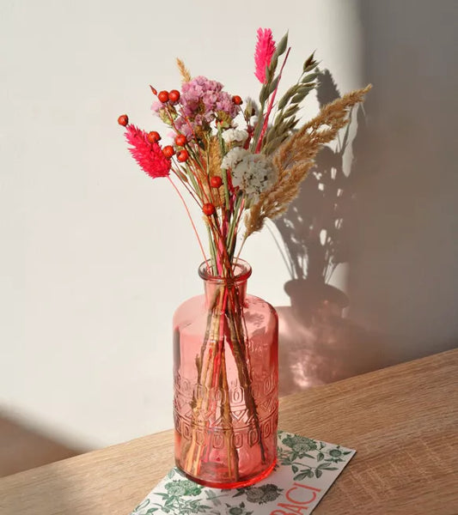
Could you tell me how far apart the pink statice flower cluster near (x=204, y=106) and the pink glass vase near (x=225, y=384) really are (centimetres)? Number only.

17.2

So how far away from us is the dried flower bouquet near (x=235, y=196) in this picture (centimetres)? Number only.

64.3

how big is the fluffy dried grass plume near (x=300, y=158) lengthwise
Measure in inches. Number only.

4.6

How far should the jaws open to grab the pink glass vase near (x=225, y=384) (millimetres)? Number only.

64

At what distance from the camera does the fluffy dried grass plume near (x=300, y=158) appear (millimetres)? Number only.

653

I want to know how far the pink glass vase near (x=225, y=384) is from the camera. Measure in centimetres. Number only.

66.9

